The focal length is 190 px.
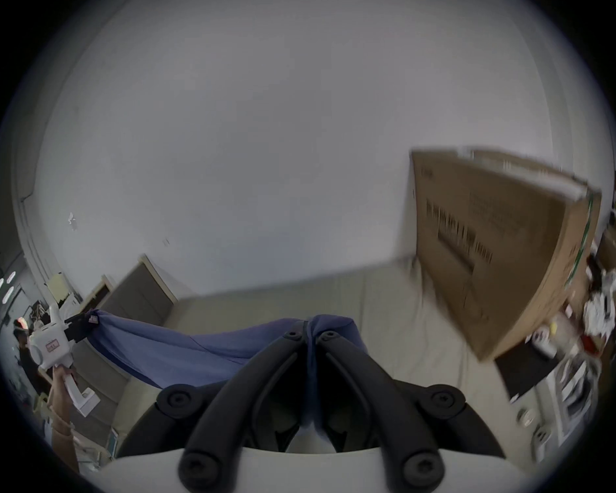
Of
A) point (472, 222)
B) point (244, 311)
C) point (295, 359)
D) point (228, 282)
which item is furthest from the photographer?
point (228, 282)

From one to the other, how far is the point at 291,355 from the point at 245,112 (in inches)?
29.78

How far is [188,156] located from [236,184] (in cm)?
26.2

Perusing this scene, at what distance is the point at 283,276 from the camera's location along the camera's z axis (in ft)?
2.99

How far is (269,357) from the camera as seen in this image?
71 millimetres

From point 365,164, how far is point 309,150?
21.4 cm

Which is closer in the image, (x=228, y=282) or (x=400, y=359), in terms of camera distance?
(x=400, y=359)

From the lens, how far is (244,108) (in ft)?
1.77

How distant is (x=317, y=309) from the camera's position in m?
0.69

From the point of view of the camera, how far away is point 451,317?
18.46 inches

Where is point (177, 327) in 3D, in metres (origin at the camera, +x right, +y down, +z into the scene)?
(-0.705, 0.433, 0.782)

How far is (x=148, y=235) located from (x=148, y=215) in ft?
0.45

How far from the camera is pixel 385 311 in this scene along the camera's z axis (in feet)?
1.94

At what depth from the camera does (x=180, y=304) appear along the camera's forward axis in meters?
0.96

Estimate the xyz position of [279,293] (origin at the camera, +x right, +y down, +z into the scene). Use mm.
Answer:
(-134, 220, 838)

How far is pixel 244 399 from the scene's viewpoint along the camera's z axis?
0.04 meters

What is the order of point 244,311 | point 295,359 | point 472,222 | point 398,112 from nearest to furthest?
point 295,359 < point 472,222 < point 398,112 < point 244,311

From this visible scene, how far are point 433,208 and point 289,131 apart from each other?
1.920 ft

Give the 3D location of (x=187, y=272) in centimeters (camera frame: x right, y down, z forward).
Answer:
(-69.7, 14.7, 93.1)

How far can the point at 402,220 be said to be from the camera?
0.75m

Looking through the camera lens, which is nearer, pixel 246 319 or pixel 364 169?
pixel 364 169

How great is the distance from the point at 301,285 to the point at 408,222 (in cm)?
56.9
